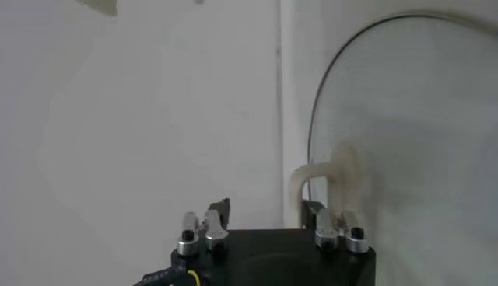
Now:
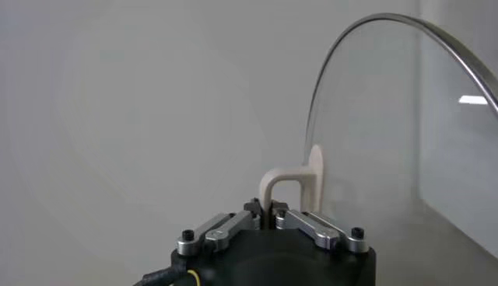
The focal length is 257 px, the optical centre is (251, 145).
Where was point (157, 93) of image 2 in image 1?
out of view
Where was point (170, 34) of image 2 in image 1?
out of view
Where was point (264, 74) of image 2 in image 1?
[98, 83]
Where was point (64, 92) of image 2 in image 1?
out of view
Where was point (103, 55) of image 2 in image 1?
out of view
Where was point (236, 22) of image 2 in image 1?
[53, 11]
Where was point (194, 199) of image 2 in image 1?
[16, 237]
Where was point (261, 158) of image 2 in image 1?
[103, 186]
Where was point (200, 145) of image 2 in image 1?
[16, 170]
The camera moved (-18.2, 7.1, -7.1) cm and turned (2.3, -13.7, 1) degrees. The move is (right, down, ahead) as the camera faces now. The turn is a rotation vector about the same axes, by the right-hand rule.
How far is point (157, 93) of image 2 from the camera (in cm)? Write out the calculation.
In image 1: out of view, so can't triangulate
Depth by eye ≈ 59.5 cm
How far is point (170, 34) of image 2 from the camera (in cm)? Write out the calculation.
In image 1: out of view, so can't triangulate
Depth by eye ≈ 56.1 cm
